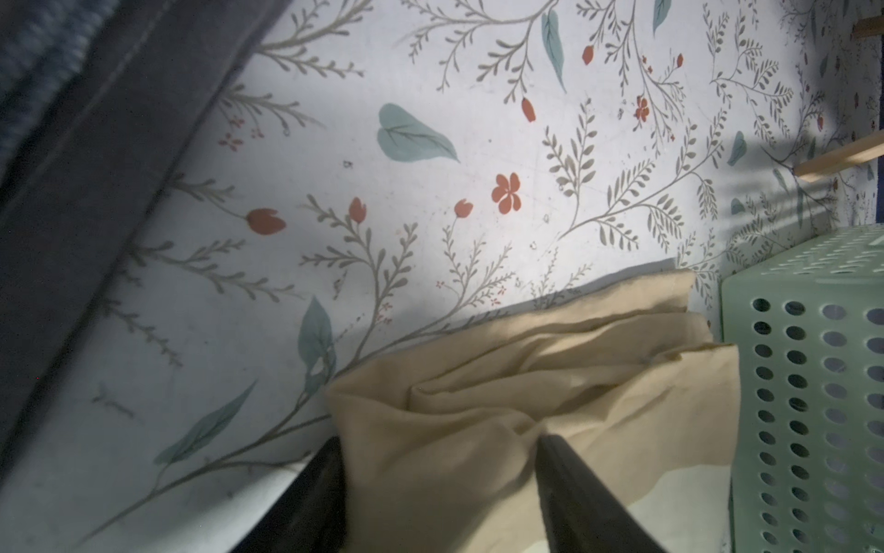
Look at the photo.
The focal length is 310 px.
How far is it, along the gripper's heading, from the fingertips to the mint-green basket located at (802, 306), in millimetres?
~95 millimetres
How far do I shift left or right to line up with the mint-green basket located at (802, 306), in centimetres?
21.7 centimetres to the right
